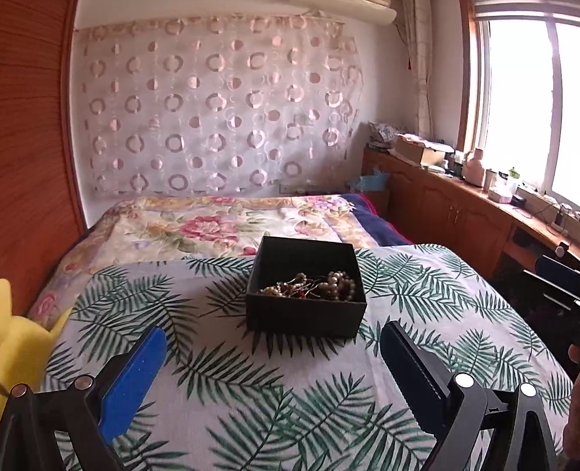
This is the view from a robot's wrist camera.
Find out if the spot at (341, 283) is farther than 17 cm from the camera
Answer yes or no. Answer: yes
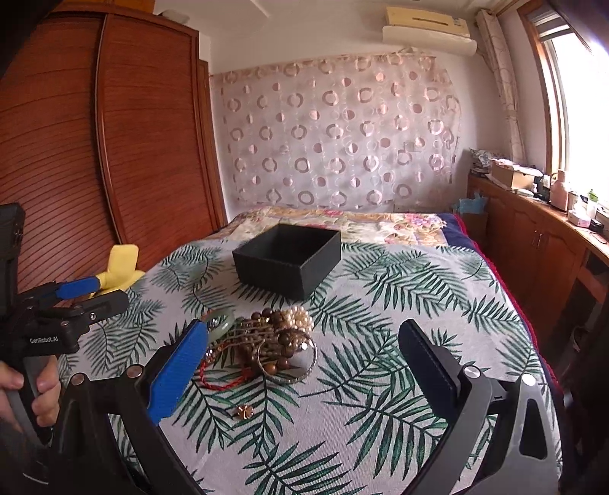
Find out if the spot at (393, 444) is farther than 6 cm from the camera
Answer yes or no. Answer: yes
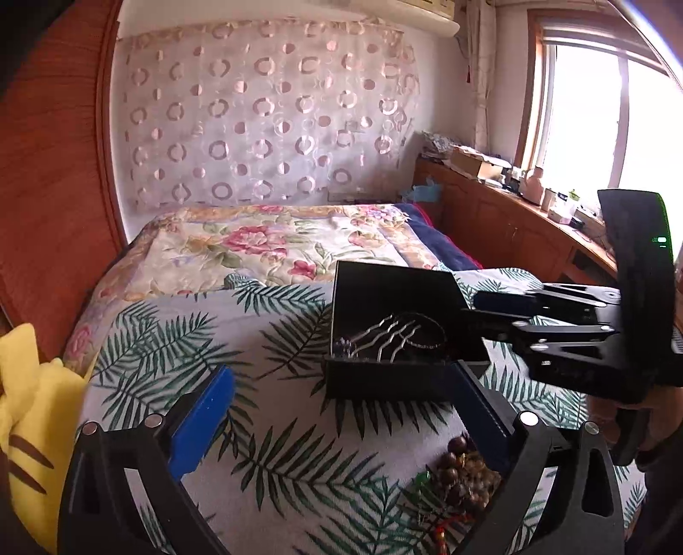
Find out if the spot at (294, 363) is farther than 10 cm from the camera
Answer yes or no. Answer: yes
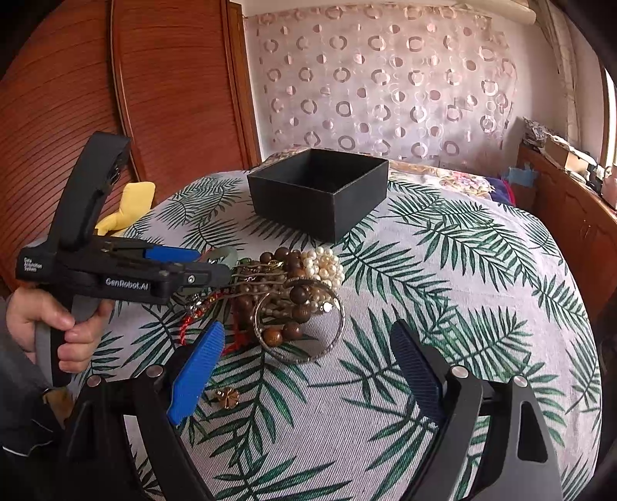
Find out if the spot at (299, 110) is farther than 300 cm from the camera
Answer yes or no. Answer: no
